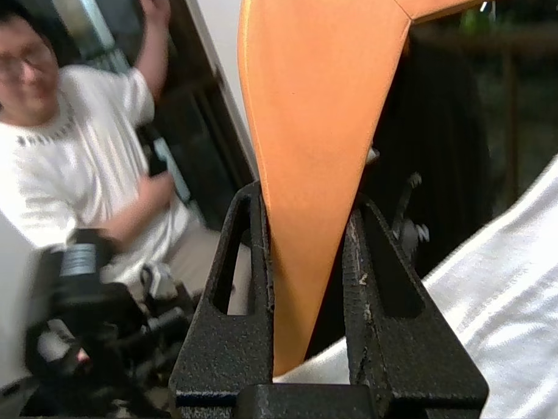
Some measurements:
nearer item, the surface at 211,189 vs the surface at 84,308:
surface at 84,308
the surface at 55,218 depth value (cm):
101.5
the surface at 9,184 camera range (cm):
97.8
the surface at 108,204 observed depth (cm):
115.0
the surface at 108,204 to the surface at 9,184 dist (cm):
25.6
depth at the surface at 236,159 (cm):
168.4
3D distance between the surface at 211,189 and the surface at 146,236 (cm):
57.6
